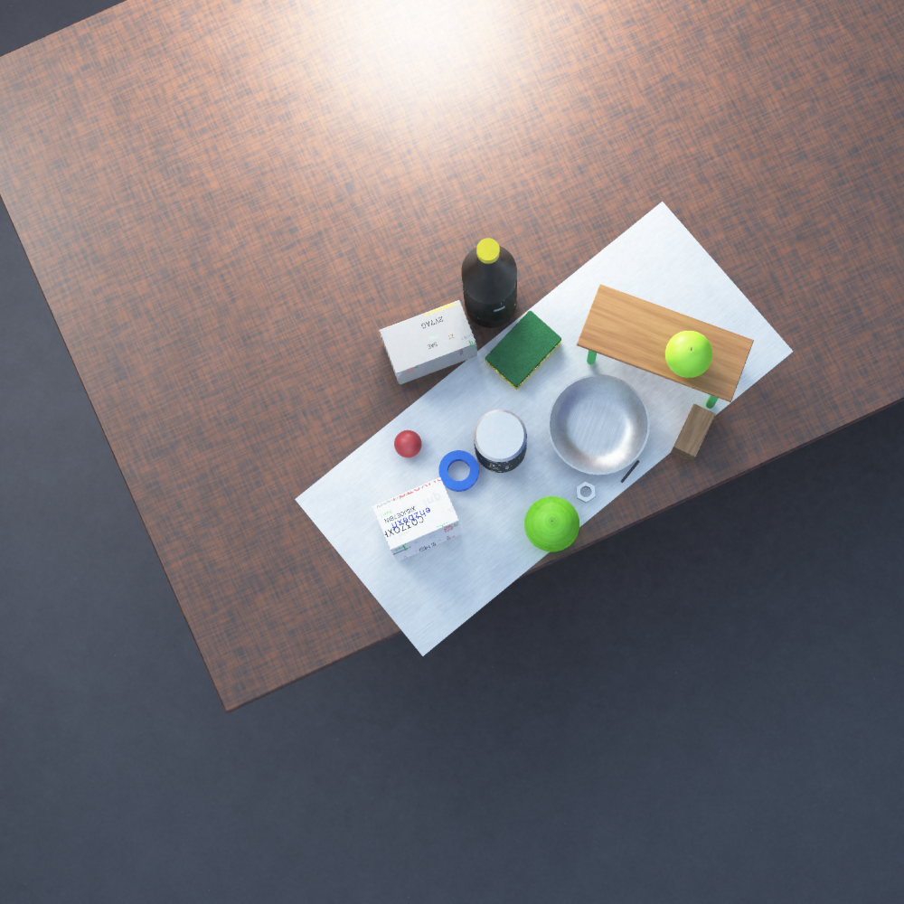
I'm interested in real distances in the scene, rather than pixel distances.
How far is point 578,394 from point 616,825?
1151 mm

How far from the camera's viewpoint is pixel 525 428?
2729 millimetres

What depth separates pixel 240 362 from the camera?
9.397ft

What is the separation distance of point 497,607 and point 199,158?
119.2cm

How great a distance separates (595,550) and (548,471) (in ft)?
3.103

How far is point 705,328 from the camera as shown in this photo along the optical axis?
2.734 metres

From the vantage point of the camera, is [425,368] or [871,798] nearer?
[425,368]

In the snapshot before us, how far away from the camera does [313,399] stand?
9.358 ft

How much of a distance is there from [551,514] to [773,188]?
593 millimetres

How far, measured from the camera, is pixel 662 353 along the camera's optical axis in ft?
8.960

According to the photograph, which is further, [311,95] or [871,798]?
[871,798]

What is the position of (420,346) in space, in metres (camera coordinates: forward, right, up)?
(2.773, -0.044, 0.148)

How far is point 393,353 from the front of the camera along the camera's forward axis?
2.773 m

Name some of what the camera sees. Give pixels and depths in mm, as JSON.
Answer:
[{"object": "sponge", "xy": [522, 350], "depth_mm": 2828}, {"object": "box", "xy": [418, 520], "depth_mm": 2658}]

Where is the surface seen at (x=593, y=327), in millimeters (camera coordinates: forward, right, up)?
(2739, 197, 173)

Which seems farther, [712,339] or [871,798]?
[871,798]

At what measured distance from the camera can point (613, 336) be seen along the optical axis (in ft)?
8.978

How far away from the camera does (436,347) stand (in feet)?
9.094
